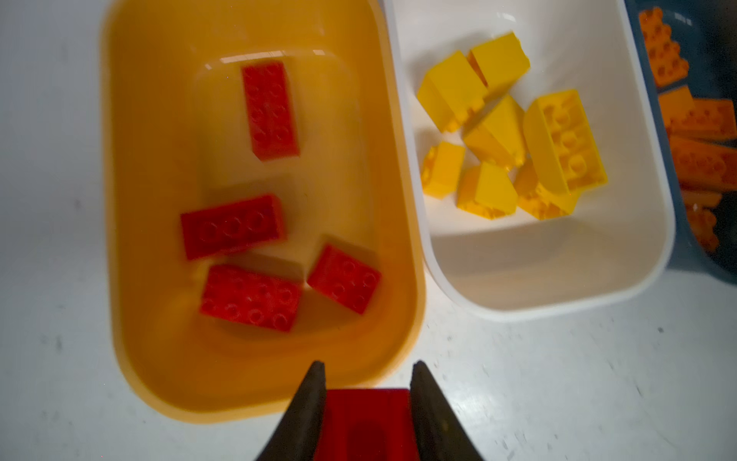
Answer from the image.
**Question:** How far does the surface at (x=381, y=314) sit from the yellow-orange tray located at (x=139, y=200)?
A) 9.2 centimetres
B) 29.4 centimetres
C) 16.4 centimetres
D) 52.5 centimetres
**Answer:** C) 16.4 centimetres

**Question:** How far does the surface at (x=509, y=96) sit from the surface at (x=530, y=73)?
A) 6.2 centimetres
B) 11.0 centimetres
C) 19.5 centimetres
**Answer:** A) 6.2 centimetres

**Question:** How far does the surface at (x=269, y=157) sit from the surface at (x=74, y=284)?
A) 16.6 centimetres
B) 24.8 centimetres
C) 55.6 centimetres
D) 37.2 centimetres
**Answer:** A) 16.6 centimetres

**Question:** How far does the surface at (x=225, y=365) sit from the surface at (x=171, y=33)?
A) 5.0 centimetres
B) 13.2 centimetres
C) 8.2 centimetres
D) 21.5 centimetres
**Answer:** D) 21.5 centimetres

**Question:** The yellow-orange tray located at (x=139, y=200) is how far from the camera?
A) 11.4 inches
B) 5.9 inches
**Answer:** B) 5.9 inches

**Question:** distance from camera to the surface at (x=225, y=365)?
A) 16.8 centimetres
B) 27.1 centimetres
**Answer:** A) 16.8 centimetres

